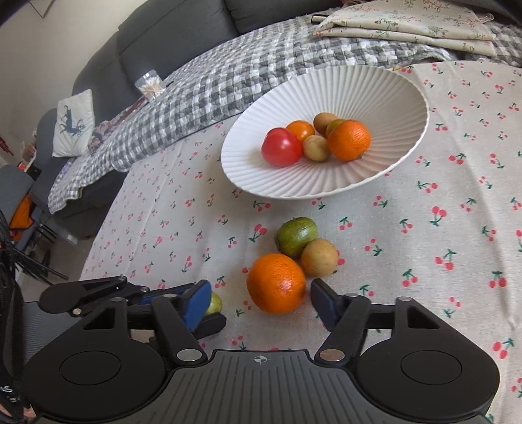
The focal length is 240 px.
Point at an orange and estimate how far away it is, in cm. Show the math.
Pixel: (276, 281)
Edge pixels: (276, 253), (276, 313)
Apparent span = 313 - 253 = 60 px
Actual span ≈ 4.1 cm
Depth = focal length · actual span / apparent span = 240 · 4.1 / 60 = 16.4 cm
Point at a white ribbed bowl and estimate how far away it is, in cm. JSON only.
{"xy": [377, 98], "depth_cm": 21.2}
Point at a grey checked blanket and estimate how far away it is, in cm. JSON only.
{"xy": [220, 83], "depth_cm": 37.6}
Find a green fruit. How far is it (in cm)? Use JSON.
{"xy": [296, 233], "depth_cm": 17.9}
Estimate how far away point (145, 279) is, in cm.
26.9
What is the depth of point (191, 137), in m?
0.42
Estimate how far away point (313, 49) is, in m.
0.30
